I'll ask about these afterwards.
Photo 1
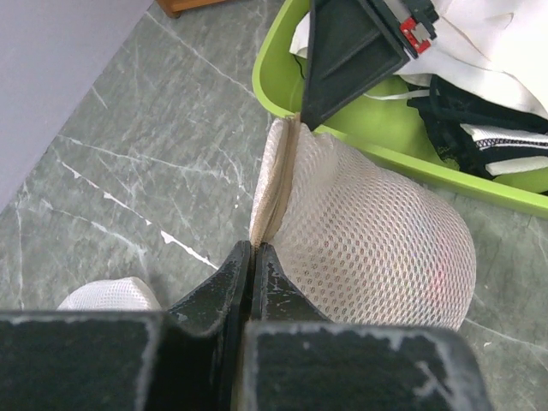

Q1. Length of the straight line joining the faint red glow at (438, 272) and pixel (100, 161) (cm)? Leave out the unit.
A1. 46.3

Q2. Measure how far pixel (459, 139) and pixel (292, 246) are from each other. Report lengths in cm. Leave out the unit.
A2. 20.3

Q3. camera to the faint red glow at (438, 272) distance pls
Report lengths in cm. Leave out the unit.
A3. 19.9

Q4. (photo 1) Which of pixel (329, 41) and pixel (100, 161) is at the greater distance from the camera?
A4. pixel (100, 161)

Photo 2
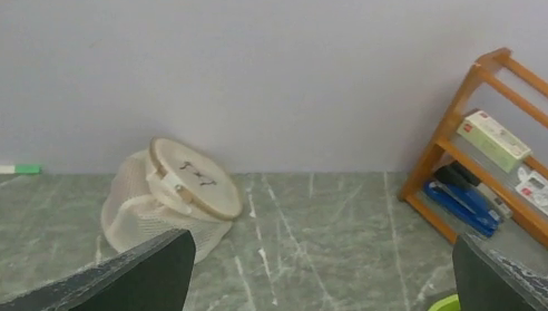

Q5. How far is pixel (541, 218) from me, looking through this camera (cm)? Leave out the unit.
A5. 65.7

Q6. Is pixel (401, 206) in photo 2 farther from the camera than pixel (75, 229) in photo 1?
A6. yep

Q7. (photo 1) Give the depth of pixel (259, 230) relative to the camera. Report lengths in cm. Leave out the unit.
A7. 14.8

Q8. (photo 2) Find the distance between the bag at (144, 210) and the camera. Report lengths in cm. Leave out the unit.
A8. 62.9

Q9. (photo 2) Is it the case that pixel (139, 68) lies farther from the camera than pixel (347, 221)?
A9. nope

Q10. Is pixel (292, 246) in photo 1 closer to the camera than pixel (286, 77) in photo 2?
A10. yep

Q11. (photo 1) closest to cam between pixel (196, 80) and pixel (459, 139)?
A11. pixel (459, 139)

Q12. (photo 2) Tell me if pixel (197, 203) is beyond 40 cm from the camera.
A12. yep

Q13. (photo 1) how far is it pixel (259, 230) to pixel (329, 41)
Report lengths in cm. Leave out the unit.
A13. 14.2

